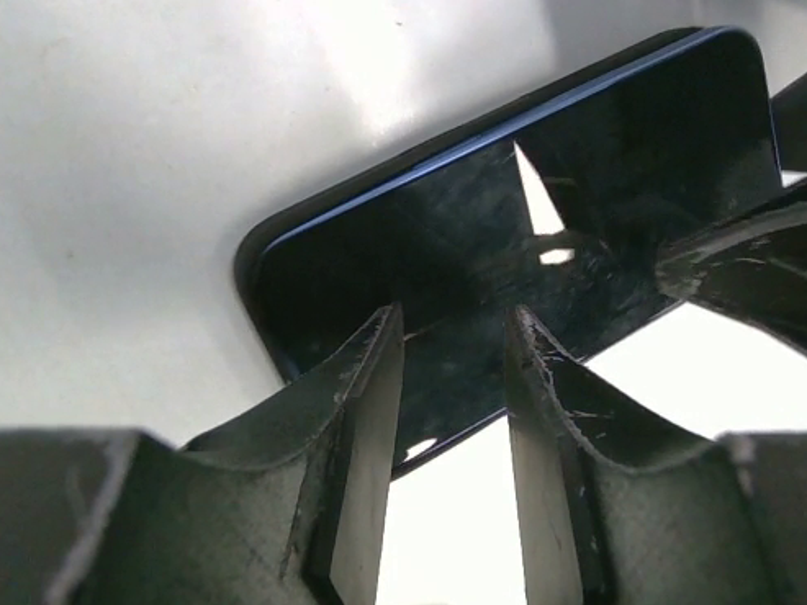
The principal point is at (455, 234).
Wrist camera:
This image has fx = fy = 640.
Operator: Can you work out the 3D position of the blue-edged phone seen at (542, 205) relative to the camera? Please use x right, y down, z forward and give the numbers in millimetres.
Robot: (22, -7, 164)
